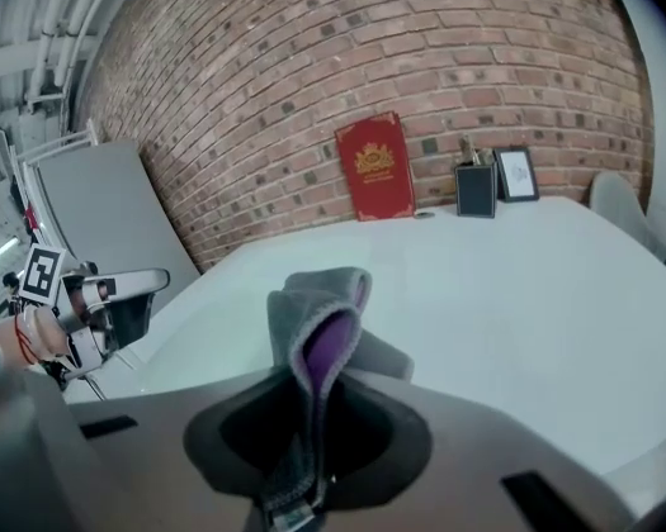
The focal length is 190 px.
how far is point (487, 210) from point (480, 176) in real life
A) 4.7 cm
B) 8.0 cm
B
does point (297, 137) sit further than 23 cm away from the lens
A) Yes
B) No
A
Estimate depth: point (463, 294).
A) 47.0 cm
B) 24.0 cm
B
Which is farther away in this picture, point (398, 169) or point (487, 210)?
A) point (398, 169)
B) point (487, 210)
A
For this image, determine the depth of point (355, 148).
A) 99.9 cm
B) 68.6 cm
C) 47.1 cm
C
